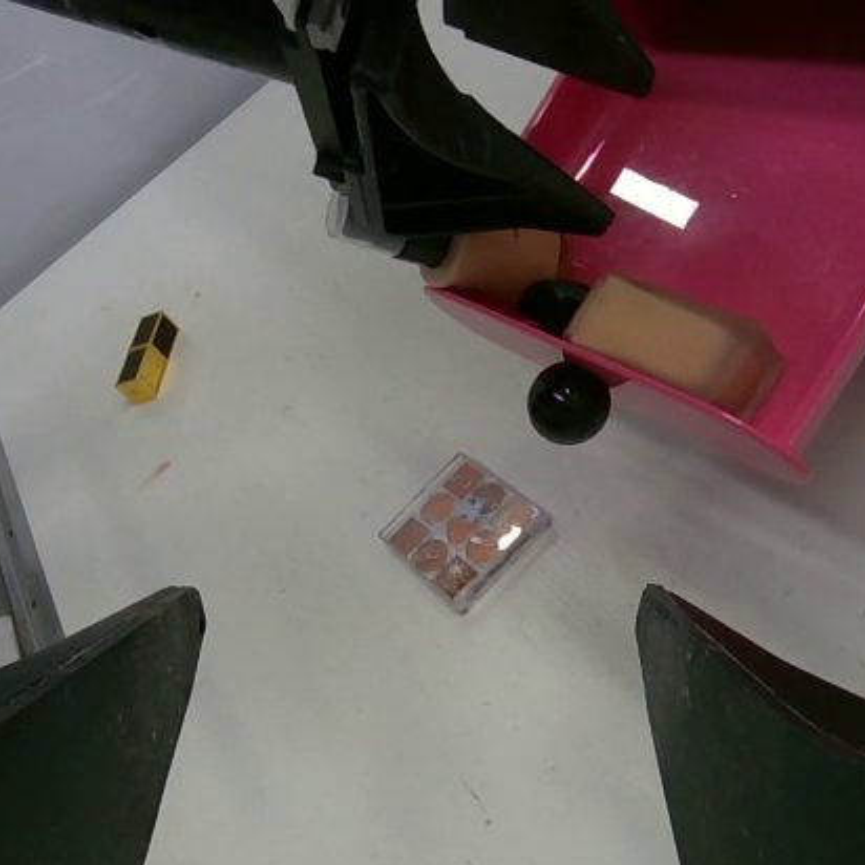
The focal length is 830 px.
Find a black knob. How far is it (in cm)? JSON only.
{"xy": [567, 397], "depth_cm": 29.5}
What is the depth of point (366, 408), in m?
0.520
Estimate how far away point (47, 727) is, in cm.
9.4
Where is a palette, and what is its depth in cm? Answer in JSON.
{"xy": [469, 523], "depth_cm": 43.0}
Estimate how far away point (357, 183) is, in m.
0.263
